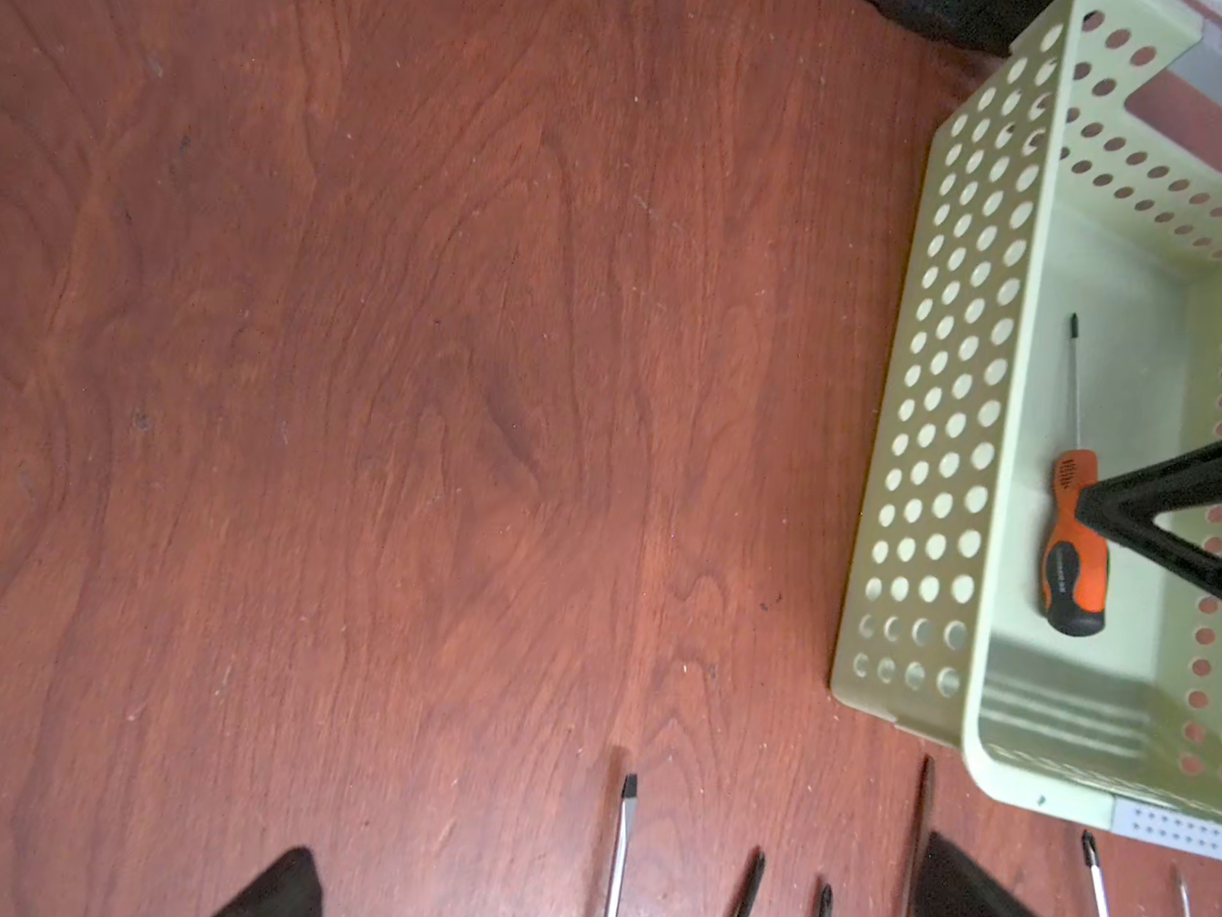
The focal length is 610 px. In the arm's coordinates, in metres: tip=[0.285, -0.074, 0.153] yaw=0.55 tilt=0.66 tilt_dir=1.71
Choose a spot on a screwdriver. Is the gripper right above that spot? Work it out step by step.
Screwdriver: at (1076, 555)
Spot straight below the gripper: (514, 704)
Error right in the picture ~ 0.254 m
Error up in the picture ~ 0.054 m
Picture right, in the arm's axes = (cos(yaw), sin(yaw)) = (cos(0.55), sin(0.55)) = (0.853, 0.523)
Picture up, in the arm's axes = (-sin(yaw), cos(yaw)) = (-0.523, 0.853)
Move = error right * picture right + error up * picture up = 0.254 * (0.853, 0.523) + 0.054 * (-0.523, 0.853) = (0.188, 0.179) m
Goal = tip + move = (0.285, -0.074) + (0.188, 0.179) = (0.473, 0.105) m
Distance to move = sqrt(0.188**2 + 0.179**2) = 0.260 m
Lined up (within 0.02 m)? 0.260 >= 0.02, so no
